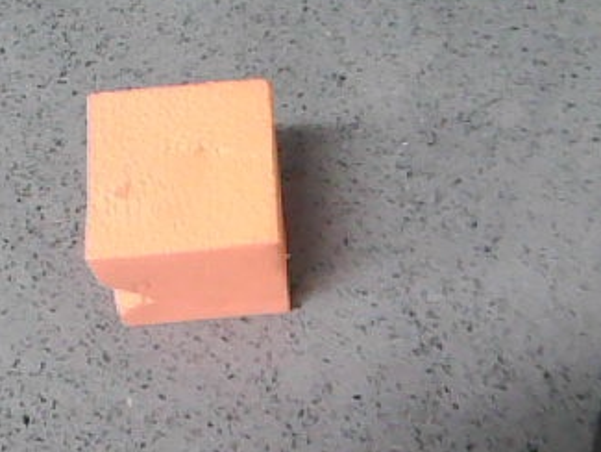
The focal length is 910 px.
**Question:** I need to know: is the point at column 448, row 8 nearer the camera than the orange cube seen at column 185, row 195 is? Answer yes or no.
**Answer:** no

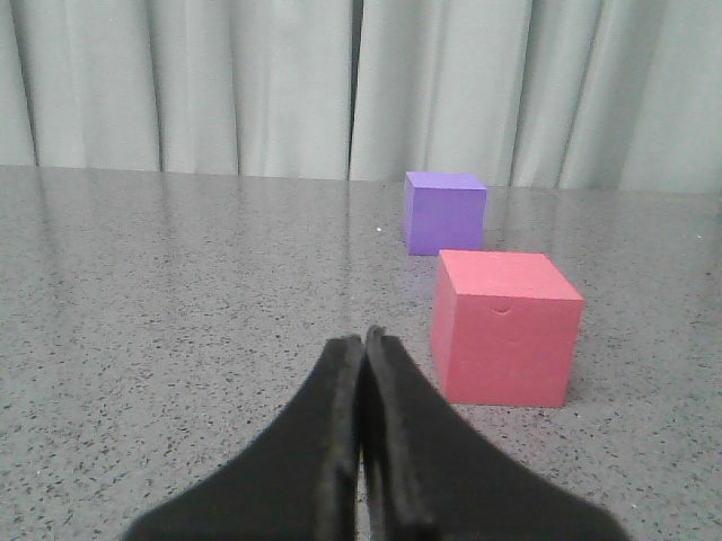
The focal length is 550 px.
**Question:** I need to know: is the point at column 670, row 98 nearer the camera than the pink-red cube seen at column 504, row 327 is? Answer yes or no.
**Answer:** no

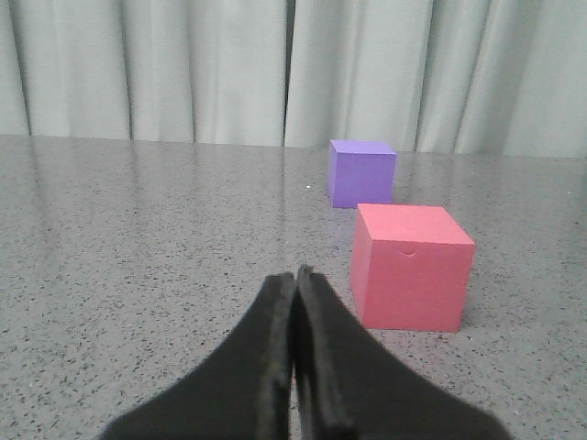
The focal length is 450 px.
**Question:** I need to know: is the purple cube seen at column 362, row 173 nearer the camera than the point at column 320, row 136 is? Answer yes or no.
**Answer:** yes

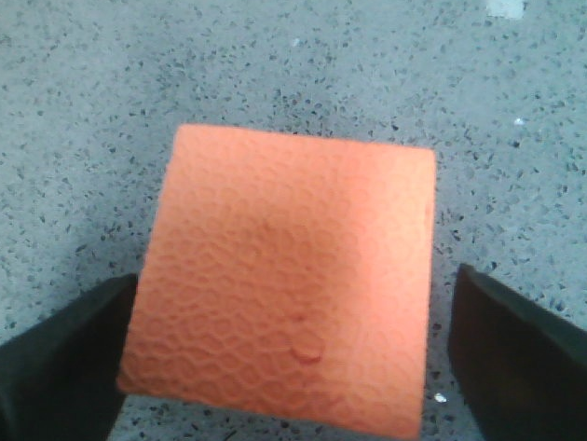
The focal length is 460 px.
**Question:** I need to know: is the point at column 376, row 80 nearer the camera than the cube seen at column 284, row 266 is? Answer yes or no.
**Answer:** no

